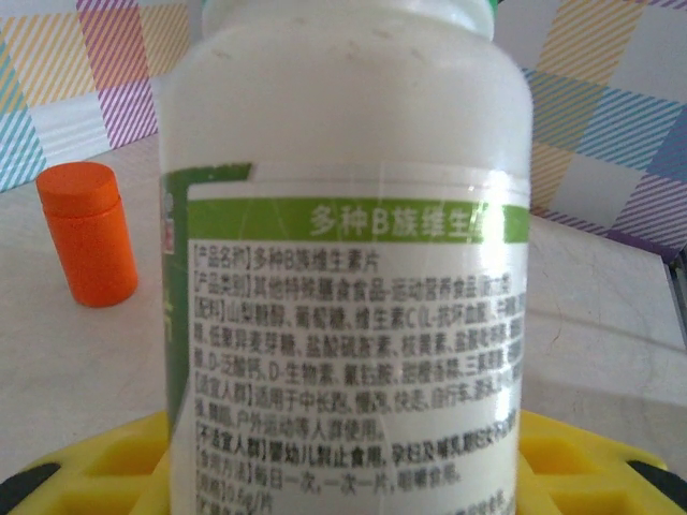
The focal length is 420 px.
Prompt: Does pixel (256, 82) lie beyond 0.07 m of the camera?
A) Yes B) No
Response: B

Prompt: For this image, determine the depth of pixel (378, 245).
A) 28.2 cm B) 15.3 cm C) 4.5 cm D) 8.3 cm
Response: C

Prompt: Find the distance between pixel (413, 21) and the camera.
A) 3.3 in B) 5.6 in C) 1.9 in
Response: C

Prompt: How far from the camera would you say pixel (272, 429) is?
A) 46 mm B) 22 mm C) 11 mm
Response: A

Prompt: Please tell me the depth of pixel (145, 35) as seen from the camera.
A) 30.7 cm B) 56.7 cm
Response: B

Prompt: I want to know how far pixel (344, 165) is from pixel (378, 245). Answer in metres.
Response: 0.009 m

